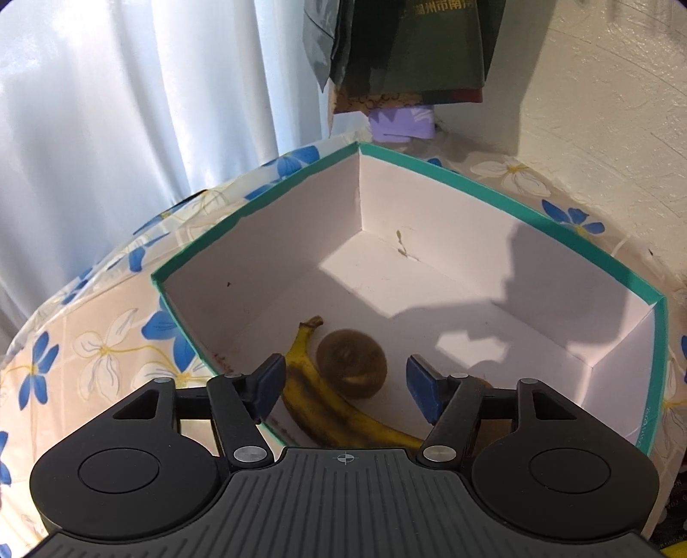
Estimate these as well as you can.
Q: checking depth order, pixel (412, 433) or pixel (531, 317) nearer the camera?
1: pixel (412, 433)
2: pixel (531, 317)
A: 1
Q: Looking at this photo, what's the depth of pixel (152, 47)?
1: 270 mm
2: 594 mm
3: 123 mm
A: 1
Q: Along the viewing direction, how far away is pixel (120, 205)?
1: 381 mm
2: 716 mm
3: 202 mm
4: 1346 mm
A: 1
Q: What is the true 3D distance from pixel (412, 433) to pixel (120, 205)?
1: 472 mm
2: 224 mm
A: 1
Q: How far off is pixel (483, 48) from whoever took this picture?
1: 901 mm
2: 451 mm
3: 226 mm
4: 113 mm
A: 3
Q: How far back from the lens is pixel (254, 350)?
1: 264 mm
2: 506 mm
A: 1
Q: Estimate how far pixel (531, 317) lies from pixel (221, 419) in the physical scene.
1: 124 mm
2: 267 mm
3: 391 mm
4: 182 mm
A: 2
